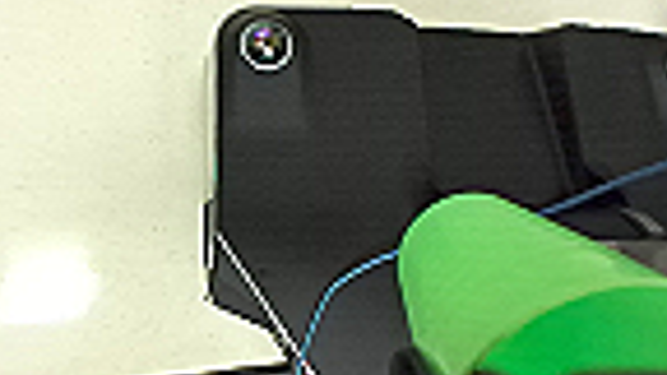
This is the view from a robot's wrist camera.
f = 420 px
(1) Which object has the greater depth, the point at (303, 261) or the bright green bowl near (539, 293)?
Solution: the point at (303, 261)
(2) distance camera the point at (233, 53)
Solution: 43.9 cm
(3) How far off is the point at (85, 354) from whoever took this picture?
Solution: 66.4 cm
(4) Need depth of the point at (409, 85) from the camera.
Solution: 46.4 cm
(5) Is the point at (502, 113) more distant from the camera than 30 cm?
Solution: yes
